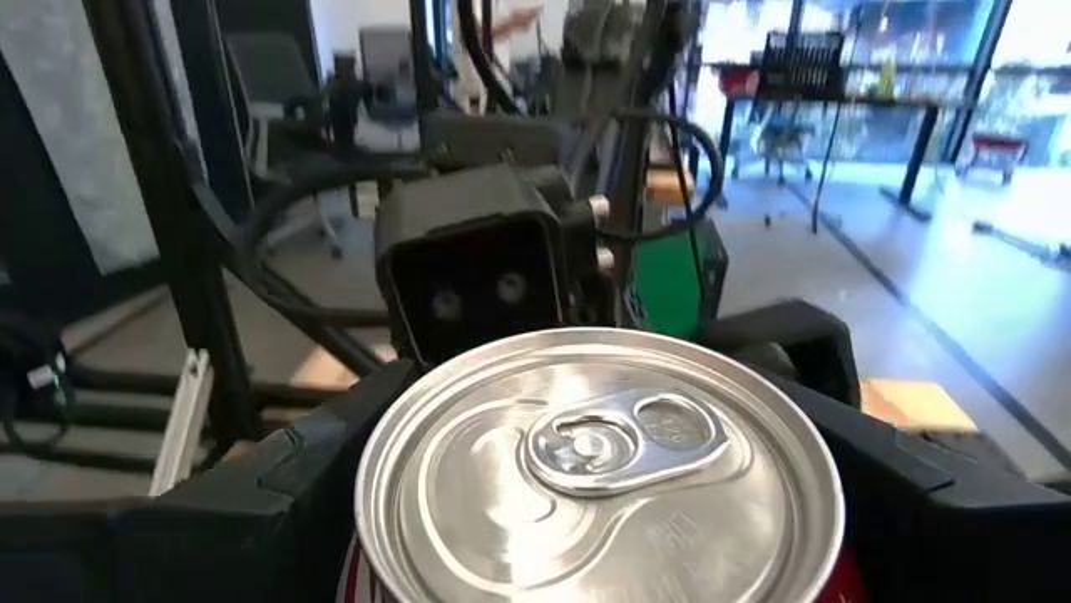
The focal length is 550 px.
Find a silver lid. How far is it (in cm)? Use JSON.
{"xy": [596, 468], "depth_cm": 6.4}
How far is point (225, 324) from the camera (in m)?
0.49
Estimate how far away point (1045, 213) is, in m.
3.47
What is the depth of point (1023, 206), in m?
3.61
